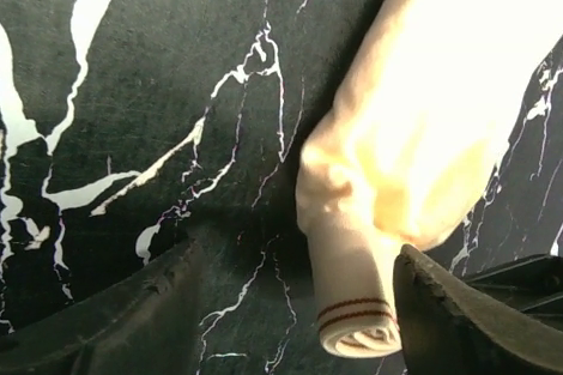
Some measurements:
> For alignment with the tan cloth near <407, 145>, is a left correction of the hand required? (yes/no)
No.
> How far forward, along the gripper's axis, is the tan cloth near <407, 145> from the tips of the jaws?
4 cm.
